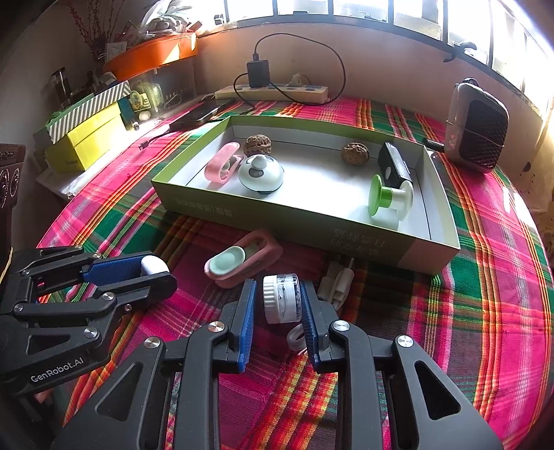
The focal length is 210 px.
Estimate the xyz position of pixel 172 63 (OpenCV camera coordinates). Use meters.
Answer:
(-0.266, -0.435, 0.370)

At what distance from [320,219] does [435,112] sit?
0.518m

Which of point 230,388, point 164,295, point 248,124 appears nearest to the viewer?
point 230,388

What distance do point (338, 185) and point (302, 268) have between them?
95 mm

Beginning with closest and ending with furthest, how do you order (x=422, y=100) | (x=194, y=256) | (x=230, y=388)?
(x=230, y=388) → (x=194, y=256) → (x=422, y=100)

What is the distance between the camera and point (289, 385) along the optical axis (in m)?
0.094

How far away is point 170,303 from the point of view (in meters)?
0.128

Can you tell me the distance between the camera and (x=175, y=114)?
43.3 cm

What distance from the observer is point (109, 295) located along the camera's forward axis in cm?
8.4

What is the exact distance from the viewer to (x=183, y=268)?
14.6cm

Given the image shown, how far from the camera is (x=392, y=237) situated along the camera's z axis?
4.44 inches

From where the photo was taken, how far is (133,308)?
0.309ft

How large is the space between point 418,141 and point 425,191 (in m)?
0.169

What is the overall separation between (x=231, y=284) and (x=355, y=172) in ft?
0.534

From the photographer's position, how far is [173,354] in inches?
2.51

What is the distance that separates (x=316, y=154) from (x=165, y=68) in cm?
48.0

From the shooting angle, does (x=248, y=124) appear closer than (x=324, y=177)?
No

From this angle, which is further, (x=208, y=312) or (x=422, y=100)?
(x=422, y=100)

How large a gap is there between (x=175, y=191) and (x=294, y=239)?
3.97 inches

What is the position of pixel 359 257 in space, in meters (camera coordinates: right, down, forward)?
(0.057, 0.017, 0.138)

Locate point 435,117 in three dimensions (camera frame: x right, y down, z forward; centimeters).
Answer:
(39.8, -28.5, 35.9)

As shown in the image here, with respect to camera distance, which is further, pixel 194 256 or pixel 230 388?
pixel 194 256

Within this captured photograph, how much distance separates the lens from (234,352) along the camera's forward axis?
0.229 feet
